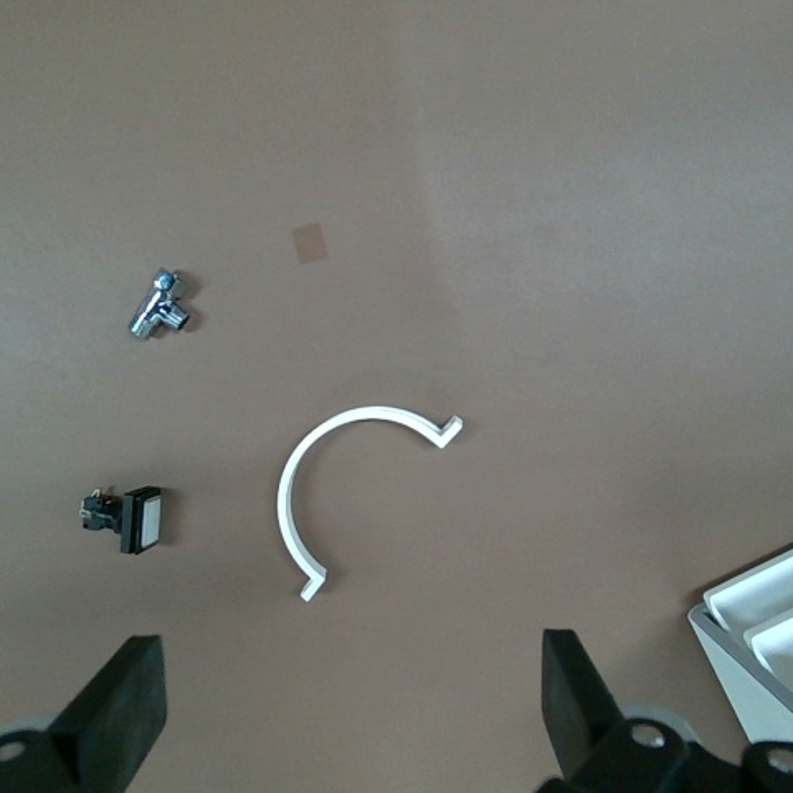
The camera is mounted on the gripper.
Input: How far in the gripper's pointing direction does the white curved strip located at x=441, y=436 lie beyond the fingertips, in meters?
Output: 0.359 meters
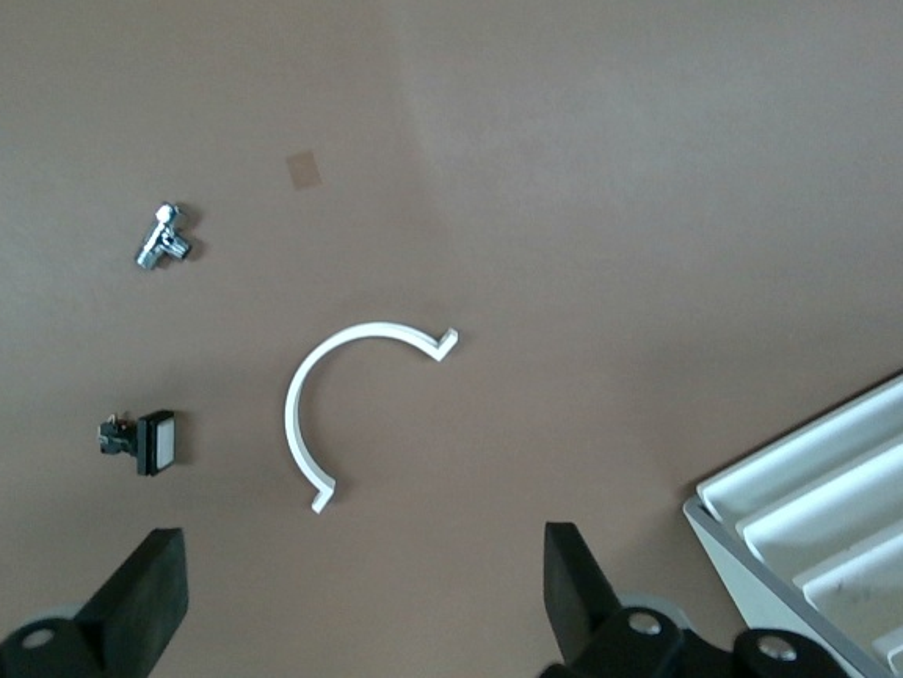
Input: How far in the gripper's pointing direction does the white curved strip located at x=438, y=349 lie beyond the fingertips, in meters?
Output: 0.353 meters
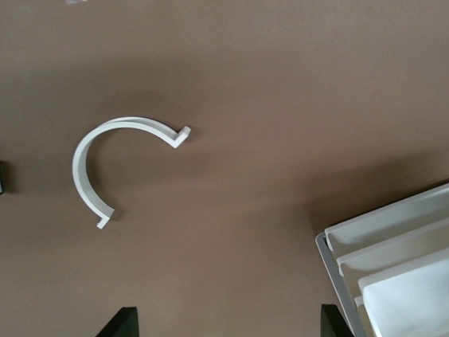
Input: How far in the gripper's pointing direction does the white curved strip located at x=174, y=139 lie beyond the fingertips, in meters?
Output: 0.242 meters
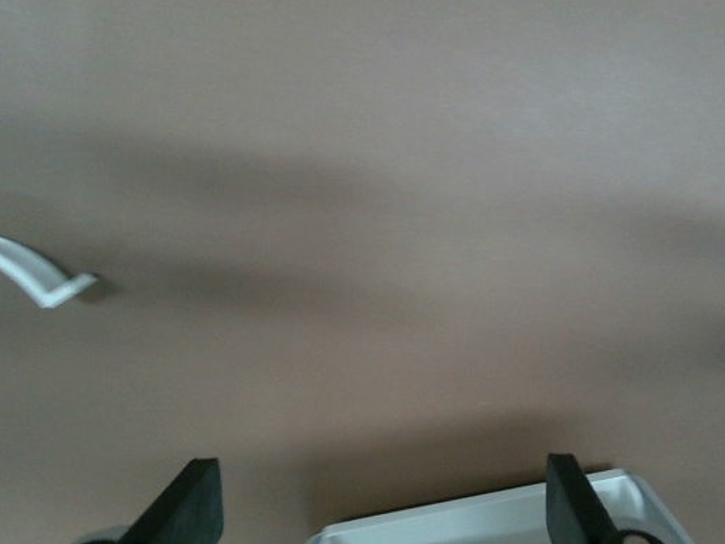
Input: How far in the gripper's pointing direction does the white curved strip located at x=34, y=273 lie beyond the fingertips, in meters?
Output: 0.206 meters
